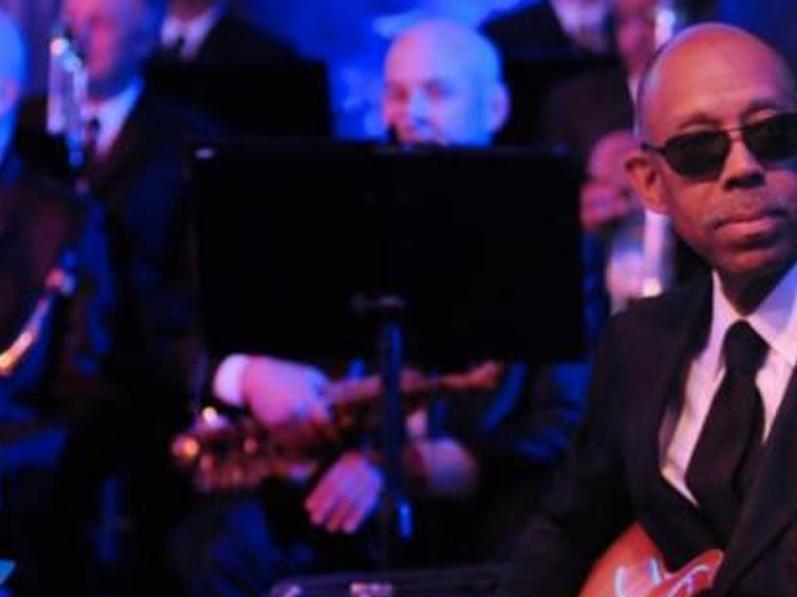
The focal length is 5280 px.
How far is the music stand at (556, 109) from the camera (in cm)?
1521.9
